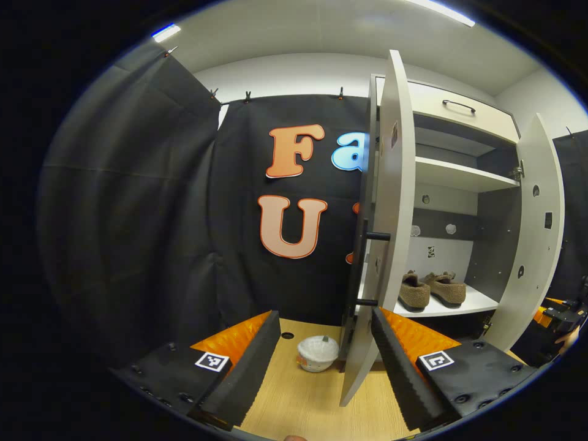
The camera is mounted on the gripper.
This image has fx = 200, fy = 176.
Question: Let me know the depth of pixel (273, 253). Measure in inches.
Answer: 38.6 in

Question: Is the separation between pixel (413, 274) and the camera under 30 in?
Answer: yep

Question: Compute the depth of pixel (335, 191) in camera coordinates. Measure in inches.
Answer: 34.7 in

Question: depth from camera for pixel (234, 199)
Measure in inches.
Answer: 40.0 in

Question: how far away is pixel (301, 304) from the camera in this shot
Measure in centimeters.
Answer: 96.3 cm

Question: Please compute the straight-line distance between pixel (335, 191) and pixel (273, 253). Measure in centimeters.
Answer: 46.2 cm

